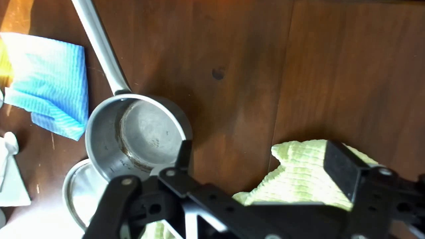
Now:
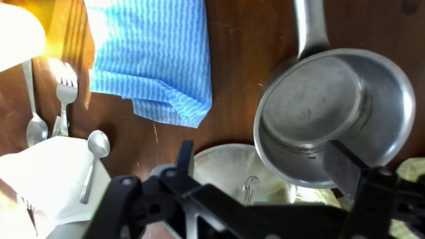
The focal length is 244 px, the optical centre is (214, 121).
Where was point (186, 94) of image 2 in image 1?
[68, 113]
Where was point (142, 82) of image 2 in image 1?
[39, 101]
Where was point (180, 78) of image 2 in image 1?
[65, 102]
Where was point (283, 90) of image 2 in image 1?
[137, 121]
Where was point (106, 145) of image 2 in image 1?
[16, 145]
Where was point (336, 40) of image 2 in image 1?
[172, 90]
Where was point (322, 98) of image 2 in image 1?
[165, 131]
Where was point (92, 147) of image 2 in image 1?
[7, 145]
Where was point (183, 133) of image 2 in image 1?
[71, 144]
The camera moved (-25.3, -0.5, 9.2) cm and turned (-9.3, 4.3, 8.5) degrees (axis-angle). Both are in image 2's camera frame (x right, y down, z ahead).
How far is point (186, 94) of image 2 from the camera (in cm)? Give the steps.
In image 1: (68, 113)
Lens distortion: small
Corrected for the turn = (68, 113) rotated by (9.3, -4.3, -8.5) degrees = (37, 96)
Parallax in x = 37 - 186 = -149 px
Pixels from centre = 37 - 214 = -177 px
Depth = (focal length × move right - pixels from centre × move ahead) / parallax = (244 × (-25.3) - (-177) × 9.2) / (-149) = (-6173.2 - (-1628.4)) / (-149) = -4544.8 / (-149) = 30.5 cm
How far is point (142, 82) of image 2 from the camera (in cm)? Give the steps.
In image 1: (39, 101)
Lens distortion: small
Corrected for the turn = (39, 101) rotated by (9.3, -4.3, -8.5) degrees = (2, 88)
Parallax in x = 2 - 142 = -140 px
Pixels from centre = 2 - 214 = -212 px
Depth = (focal length × move right - pixels from centre × move ahead) / parallax = (244 × (-25.3) - (-212) × 9.2) / (-140) = (-6173.2 - (-1950.4)) / (-140) = -4222.8 / (-140) = 30.2 cm
